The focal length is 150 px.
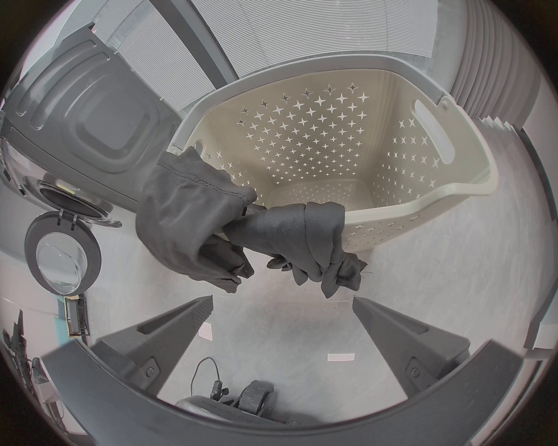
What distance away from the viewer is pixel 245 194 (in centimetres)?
12.2

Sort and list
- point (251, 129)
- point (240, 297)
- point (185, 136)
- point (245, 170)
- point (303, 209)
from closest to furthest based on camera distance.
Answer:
point (303, 209)
point (185, 136)
point (251, 129)
point (245, 170)
point (240, 297)

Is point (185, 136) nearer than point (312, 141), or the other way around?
point (185, 136)

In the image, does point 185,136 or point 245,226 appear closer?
point 245,226

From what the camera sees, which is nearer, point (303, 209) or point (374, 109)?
point (303, 209)

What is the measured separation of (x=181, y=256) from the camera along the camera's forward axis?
0.10 metres

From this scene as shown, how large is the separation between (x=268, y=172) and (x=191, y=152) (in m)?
0.30

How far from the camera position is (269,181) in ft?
1.57

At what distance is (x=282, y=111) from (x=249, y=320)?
1.806ft

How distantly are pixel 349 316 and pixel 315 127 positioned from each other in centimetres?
46.3

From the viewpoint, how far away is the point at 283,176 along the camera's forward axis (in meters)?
0.46

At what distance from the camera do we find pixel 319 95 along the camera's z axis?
0.21 m

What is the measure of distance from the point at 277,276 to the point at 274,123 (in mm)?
393

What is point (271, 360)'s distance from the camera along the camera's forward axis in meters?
0.35

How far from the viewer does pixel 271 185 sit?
0.50 metres

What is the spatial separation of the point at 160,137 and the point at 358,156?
58.6cm

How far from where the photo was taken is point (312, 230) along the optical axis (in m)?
0.11

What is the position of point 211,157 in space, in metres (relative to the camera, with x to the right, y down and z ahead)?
(-0.136, -0.127, 0.269)

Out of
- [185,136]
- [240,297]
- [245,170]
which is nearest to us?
[185,136]

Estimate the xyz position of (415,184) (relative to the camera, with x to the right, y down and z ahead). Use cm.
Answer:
(21.9, -6.0, 18.9)

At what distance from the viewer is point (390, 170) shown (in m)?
0.27

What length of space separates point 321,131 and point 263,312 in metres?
0.50

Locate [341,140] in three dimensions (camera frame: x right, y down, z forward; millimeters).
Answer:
(142, -186, 305)
